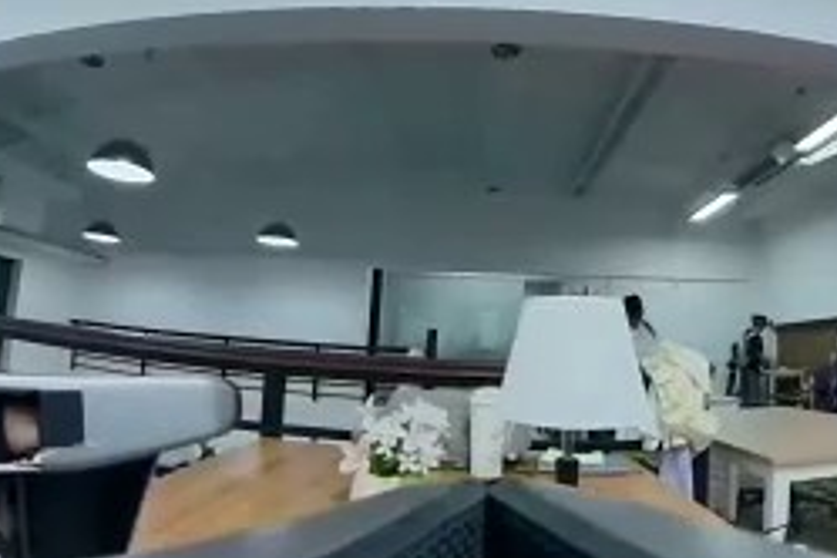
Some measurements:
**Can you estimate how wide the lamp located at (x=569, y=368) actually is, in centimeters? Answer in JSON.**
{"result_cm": 16.5}

